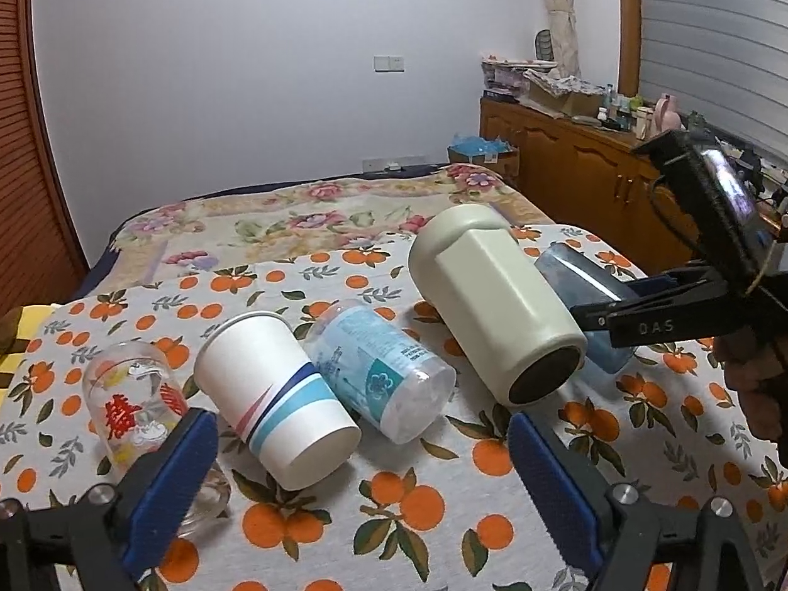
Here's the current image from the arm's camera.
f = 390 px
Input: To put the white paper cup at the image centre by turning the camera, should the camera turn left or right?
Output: left
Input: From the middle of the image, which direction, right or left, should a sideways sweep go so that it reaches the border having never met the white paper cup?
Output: right
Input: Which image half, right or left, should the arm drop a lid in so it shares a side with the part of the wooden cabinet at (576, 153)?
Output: right
